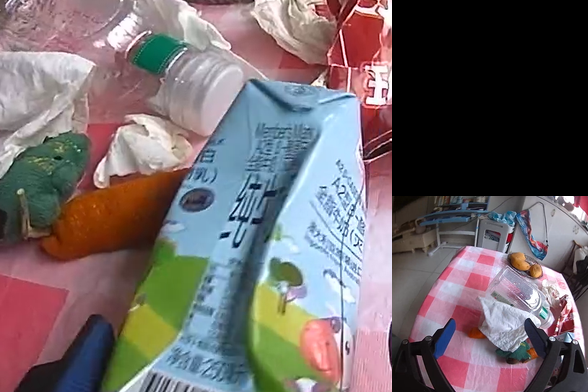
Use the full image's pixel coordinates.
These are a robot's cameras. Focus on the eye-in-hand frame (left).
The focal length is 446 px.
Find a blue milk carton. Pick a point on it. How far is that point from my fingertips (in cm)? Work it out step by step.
Where the fingertips would meet: pixel (256, 330), depth: about 12.9 cm
Blue milk carton: pixel (253, 287), depth: about 9.9 cm
Forward = object depth - fingertip depth = 9.9 - 12.9 = -3.0 cm
Right of the fingertips: about -0.1 cm
Down from the fingertips: about -1.9 cm
Total distance = sqrt(forward^2 + right^2 + down^2) = sqrt((-3.0)^2 + (-0.1)^2 + (-1.9)^2) = 3.6 cm
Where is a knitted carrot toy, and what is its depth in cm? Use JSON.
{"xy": [108, 214], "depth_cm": 17.2}
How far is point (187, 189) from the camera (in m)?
0.129
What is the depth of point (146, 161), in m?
0.188
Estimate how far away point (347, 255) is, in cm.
11.7
